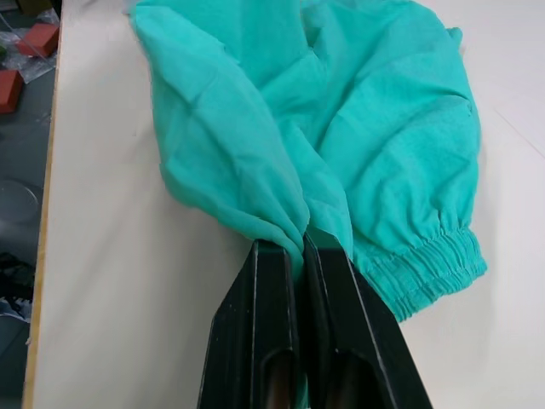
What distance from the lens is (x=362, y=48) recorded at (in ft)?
0.591

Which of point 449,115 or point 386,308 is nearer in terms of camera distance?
point 386,308

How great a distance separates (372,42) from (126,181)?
6.64 inches

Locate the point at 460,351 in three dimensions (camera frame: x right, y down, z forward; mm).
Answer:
(81, 64, 139)

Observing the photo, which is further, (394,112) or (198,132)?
(394,112)

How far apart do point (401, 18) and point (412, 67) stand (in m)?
0.049

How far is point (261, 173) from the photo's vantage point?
0.300 feet

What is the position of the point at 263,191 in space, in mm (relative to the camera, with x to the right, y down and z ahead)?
(-2, -3, 88)

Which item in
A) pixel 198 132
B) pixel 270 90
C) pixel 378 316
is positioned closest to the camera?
pixel 378 316

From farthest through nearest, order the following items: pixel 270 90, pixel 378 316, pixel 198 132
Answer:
pixel 270 90 → pixel 198 132 → pixel 378 316

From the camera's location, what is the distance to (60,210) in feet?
0.641

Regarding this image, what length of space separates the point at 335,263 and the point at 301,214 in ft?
0.063

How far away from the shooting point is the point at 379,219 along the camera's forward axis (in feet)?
0.405

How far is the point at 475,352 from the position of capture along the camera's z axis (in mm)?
140

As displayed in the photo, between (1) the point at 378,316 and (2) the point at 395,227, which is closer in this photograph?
(1) the point at 378,316

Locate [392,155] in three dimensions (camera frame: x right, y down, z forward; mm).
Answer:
(51, -20, 138)

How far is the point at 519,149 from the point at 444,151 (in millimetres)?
103

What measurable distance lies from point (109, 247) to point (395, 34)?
0.200 m

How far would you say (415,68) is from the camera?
0.554 ft

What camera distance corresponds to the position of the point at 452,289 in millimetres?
118

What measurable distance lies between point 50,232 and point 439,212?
202mm

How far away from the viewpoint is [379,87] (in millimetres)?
163

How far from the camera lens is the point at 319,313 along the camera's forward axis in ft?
0.207
